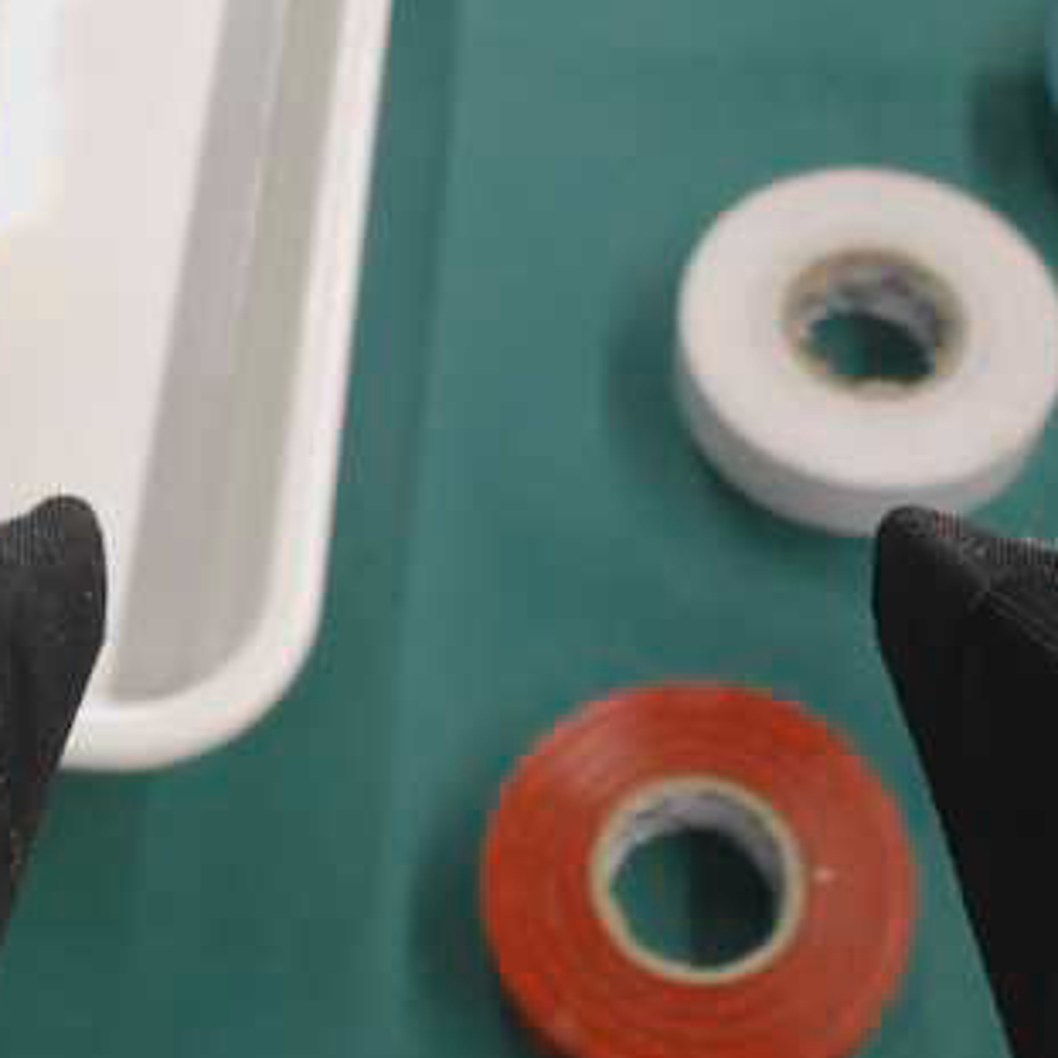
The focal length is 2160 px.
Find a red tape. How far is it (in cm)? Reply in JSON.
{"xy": [699, 1046], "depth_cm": 35.3}
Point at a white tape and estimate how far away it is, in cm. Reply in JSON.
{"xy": [828, 433], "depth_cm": 41.3}
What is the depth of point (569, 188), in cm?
46.7
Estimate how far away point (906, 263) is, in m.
0.435
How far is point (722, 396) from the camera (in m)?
0.418
